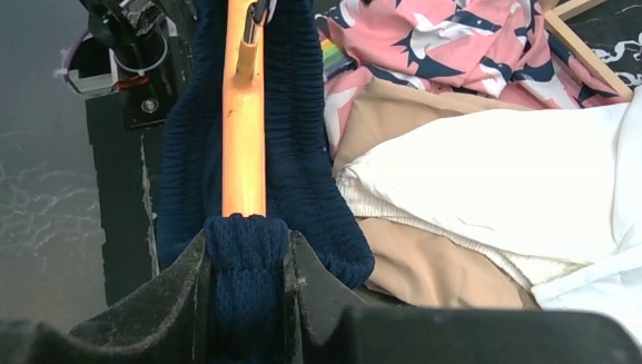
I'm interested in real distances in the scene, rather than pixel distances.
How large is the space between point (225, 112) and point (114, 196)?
433 millimetres

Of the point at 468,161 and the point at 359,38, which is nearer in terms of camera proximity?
the point at 468,161

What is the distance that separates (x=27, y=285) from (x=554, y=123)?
0.563 m

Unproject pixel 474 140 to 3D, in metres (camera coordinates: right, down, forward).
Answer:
(0.152, -0.041, 0.498)

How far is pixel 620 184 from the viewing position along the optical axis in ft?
1.547

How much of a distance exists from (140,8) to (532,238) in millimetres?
439

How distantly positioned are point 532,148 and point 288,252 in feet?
1.429

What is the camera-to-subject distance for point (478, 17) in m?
0.566

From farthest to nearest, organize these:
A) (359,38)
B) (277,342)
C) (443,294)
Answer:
1. (359,38)
2. (443,294)
3. (277,342)

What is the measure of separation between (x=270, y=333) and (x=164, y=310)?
0.039m

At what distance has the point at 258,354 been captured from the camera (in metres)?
0.113

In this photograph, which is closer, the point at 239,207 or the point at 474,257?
the point at 239,207

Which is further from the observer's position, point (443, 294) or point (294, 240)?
point (443, 294)

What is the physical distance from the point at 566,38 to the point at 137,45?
1.602 ft

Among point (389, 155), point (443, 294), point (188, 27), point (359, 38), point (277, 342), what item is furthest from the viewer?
point (359, 38)

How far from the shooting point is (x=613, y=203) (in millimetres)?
469

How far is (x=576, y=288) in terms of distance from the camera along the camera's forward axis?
45.0 cm

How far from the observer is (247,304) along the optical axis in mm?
113

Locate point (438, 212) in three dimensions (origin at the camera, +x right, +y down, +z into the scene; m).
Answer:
(0.109, 0.028, 0.464)

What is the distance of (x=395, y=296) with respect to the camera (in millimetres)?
466

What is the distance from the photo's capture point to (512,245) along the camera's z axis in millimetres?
461

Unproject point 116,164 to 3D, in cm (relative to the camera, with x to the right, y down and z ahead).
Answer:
(-23.3, -2.0, 53.0)

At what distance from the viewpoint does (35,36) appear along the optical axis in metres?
0.598
